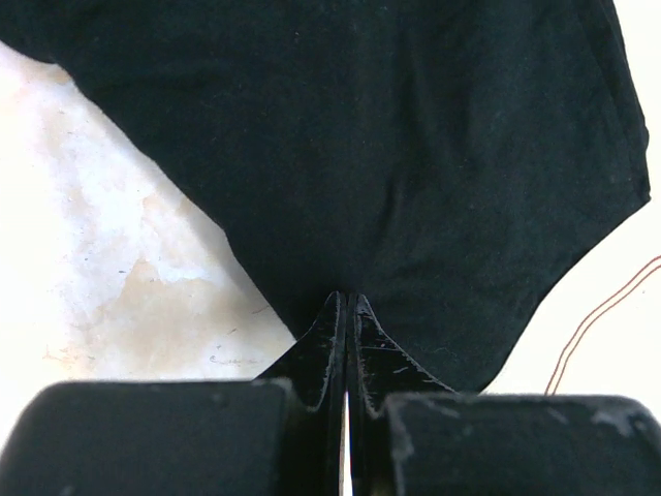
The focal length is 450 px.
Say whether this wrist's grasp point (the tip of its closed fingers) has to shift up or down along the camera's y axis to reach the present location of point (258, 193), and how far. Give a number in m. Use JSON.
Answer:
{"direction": "up", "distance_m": 0.036}

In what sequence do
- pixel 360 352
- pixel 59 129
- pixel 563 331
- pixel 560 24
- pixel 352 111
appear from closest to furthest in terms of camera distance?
1. pixel 360 352
2. pixel 59 129
3. pixel 352 111
4. pixel 560 24
5. pixel 563 331

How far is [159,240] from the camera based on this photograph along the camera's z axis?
13.3 centimetres

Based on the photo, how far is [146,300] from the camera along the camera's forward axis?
0.440 ft

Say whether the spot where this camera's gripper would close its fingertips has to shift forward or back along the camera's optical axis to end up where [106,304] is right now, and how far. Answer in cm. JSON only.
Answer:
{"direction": "back", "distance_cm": 1.9}

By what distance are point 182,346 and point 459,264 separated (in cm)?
10.0

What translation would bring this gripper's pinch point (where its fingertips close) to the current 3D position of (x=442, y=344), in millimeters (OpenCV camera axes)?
(37, 17, 18)

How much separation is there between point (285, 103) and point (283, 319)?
2.67 inches

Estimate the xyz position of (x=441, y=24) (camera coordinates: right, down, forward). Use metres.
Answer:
(0.038, -0.078, 0.152)

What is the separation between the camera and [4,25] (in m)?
0.11

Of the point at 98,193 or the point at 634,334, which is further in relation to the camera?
the point at 634,334

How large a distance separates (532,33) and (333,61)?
8.3cm

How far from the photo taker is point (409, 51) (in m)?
0.15

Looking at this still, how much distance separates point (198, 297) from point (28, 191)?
0.05 metres

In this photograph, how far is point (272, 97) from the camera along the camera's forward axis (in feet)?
0.44

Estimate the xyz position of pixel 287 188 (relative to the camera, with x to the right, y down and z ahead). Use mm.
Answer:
(-13, -19, 140)

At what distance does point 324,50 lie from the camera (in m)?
0.14

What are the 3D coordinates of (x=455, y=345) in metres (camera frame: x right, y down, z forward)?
(0.048, 0.037, 0.169)

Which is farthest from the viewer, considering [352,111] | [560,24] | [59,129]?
[560,24]

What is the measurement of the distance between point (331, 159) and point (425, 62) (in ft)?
0.16

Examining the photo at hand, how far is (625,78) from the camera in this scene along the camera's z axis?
0.18 metres

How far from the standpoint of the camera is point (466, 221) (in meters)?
0.16

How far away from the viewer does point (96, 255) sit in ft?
0.42

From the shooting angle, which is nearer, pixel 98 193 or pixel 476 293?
pixel 98 193

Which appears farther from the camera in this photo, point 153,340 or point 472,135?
point 472,135

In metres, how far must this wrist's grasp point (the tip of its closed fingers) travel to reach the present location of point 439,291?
0.04

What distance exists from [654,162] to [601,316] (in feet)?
0.25
